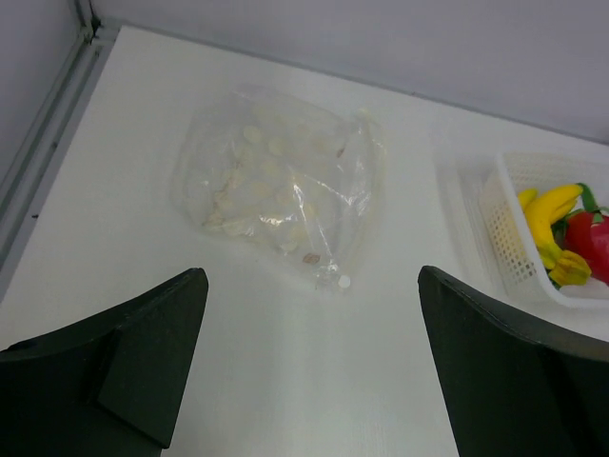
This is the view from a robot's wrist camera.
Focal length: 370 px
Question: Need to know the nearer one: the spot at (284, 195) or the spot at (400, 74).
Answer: The spot at (284, 195) is closest.

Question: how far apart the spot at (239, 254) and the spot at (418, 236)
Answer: Best guess: 11.0 inches.

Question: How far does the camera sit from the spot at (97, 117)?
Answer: It's 21.2 inches away.

